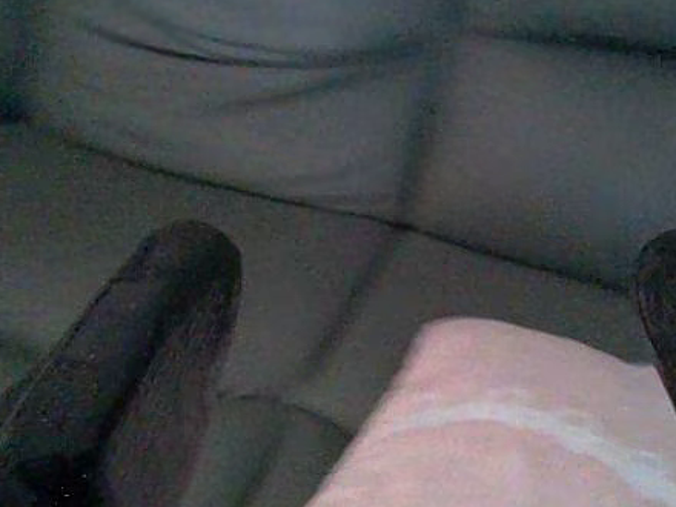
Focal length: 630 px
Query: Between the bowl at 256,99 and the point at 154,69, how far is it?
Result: I can't see the bowl here.
